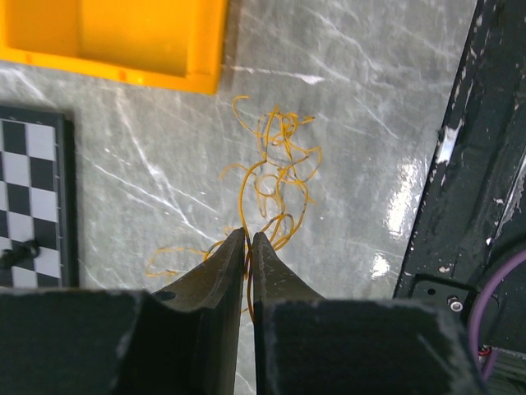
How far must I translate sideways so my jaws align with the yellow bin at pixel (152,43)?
10.3 centimeters left.
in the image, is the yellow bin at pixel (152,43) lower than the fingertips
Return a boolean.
False.
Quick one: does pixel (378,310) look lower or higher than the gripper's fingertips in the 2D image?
Lower.
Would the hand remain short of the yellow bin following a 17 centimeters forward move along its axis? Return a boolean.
True
